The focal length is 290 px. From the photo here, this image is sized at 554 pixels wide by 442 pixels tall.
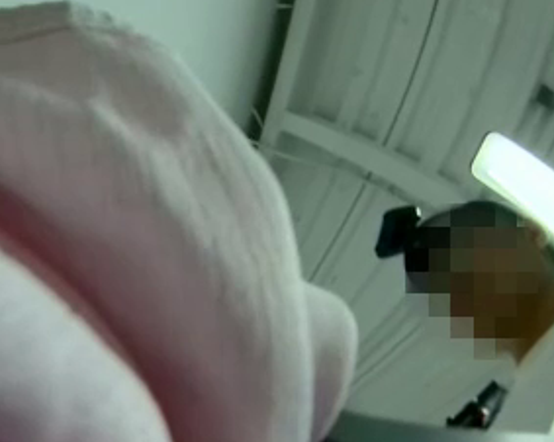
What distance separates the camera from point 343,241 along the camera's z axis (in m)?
2.236

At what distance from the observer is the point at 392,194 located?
198.4 cm

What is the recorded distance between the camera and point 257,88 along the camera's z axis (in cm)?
201.0

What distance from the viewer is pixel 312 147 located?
6.638 feet

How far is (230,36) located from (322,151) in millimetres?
900

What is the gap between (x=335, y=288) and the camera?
2.389m

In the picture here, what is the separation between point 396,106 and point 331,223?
2.839ft

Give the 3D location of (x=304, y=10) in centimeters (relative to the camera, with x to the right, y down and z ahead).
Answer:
(23.7, -117.6, 160.5)

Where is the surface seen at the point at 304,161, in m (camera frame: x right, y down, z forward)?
(0.190, -0.396, 2.090)

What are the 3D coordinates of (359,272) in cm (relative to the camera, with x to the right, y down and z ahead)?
(60.0, 36.2, 225.8)

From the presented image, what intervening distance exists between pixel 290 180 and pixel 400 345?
1463mm

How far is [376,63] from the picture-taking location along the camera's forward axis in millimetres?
1748

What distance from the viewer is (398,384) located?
2349 mm

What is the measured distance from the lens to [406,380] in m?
2.308

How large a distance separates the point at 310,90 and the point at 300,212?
0.842 meters

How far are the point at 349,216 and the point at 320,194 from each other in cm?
24.5

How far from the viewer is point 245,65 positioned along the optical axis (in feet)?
5.794
